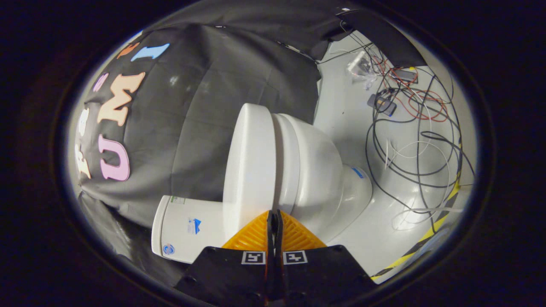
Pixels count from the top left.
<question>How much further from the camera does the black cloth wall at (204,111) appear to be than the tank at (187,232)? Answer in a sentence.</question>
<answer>Taking the tank at (187,232) as the reference, the black cloth wall at (204,111) is farther away by 25 cm.</answer>
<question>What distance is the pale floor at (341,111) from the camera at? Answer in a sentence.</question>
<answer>The z-distance from the camera to the pale floor at (341,111) is 60 cm.</answer>
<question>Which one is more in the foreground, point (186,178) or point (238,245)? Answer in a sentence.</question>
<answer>Looking at point (186,178) and point (238,245), the camera sits closer to point (238,245).</answer>
